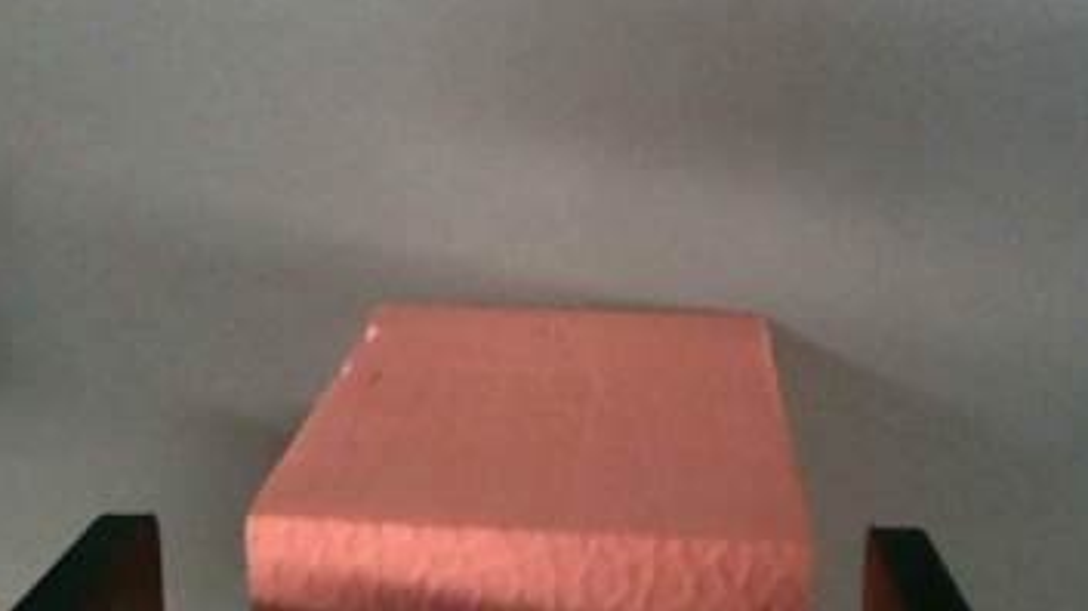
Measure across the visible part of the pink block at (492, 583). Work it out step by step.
Actual size ≈ 5.9 cm
Opposite edges: (251, 583), (809, 583)
Apparent size = 809 − 251 = 558 px
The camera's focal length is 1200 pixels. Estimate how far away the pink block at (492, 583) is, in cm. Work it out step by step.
Distance from the camera = focal length × actual size / apparent size = 1200 × 5.9 / 558 = 12.7 cm
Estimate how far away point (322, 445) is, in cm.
14.1
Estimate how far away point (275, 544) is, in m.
0.125
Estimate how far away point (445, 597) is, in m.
0.125
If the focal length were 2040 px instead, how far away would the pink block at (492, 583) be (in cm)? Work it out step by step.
Distance from the camera = focal length × actual size / apparent size = 2040 × 5.9 / 558 = 21.6 cm
